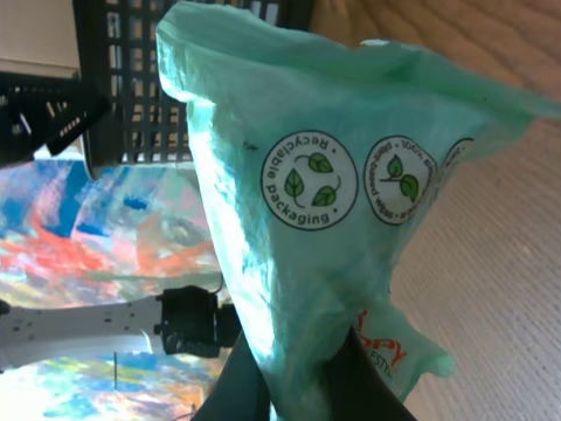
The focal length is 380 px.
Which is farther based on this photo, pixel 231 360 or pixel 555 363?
pixel 555 363

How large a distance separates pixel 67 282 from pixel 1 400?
689 millimetres

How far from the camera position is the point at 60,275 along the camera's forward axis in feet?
3.849

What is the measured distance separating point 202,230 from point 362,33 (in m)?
0.923

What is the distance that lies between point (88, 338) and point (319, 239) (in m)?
0.498

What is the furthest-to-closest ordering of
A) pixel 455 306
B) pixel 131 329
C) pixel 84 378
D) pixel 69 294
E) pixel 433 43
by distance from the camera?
1. pixel 84 378
2. pixel 69 294
3. pixel 131 329
4. pixel 433 43
5. pixel 455 306

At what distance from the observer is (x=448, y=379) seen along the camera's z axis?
8.73 inches

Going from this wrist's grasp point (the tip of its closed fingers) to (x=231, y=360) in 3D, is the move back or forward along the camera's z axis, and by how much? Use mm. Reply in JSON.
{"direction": "back", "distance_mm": 23}

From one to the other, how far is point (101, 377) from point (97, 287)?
494mm

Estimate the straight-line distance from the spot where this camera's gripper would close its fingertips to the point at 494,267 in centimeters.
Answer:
14.5

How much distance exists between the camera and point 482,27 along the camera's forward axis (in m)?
0.202

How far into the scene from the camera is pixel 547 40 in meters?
0.165

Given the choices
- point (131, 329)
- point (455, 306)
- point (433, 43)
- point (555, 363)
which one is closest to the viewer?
point (555, 363)

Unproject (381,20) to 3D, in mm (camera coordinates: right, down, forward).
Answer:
(83, -155, 306)

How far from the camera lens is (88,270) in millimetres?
1182

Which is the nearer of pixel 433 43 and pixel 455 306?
pixel 455 306

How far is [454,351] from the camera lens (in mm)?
217

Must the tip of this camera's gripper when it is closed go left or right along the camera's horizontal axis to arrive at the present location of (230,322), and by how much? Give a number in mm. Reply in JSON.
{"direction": "left", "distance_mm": 71}

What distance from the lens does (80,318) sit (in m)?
0.488

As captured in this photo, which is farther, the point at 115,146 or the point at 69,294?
the point at 69,294

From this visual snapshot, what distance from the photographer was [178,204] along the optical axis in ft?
3.623

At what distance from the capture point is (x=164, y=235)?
1.159 m

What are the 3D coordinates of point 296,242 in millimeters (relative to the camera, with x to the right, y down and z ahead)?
(3, 6, 75)

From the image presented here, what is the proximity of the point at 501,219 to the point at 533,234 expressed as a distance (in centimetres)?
1.9

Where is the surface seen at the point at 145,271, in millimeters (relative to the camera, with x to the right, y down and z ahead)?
(-436, 198, 1230)

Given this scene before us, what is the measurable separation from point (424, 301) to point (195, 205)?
94.0cm

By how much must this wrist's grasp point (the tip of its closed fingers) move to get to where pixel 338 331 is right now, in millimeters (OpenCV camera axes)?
(11, -10, -19)
